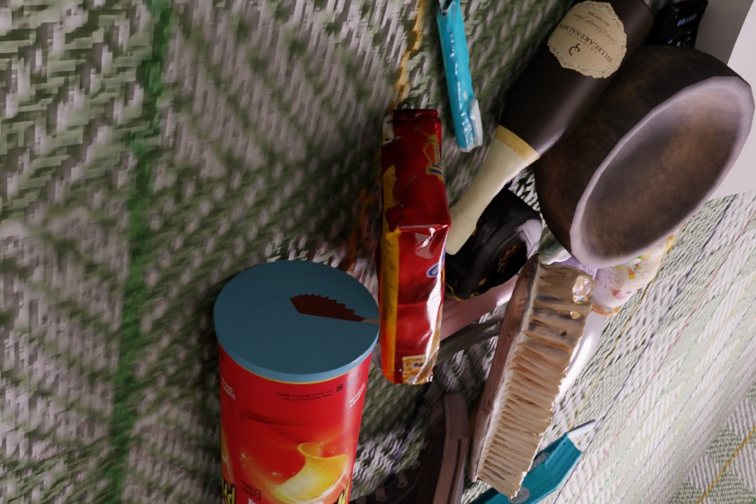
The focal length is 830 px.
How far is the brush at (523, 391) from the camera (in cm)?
64.3
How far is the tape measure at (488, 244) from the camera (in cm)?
56.3
